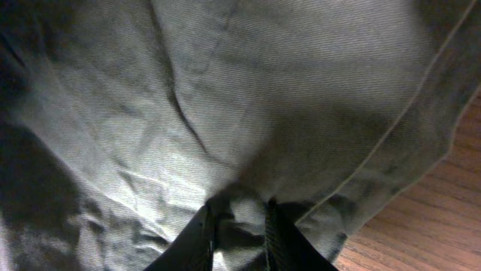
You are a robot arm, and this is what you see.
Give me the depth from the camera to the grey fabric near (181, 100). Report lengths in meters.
0.097

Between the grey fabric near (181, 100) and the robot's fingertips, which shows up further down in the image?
the robot's fingertips

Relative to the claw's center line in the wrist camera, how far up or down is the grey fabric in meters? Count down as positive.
-0.043

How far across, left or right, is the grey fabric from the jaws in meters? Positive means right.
-0.022

